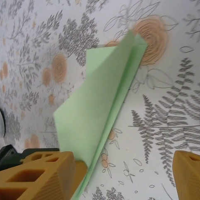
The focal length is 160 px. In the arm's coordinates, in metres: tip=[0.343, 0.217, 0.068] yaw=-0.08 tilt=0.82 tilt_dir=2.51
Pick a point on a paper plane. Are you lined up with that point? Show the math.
Paper plane: pixel (99, 108)
Going straight down, the gripper lands at: (167, 138)
Error right in the picture ≈ -0.055 m
Error up in the picture ≈ 0.023 m
Picture right, in the arm's axes = (cos(yaw), sin(yaw)) = (cos(-0.08), sin(-0.08)) = (0.997, -0.080)
Picture up, in the arm's axes = (-sin(yaw), cos(yaw)) = (0.080, 0.997)
Move = error right · picture right + error up · picture up = -0.055 · (0.997, -0.080) + 0.023 · (0.080, 0.997) = (-0.053, 0.027) m
Target = tip + move = (0.343, 0.217) + (-0.053, 0.027) = (0.290, 0.244) m
Length of the move = √((-0.053)² + 0.027²) = 0.059 m
Lined up (within 0.02 m)? 0.059 ≥ 0.02, so no
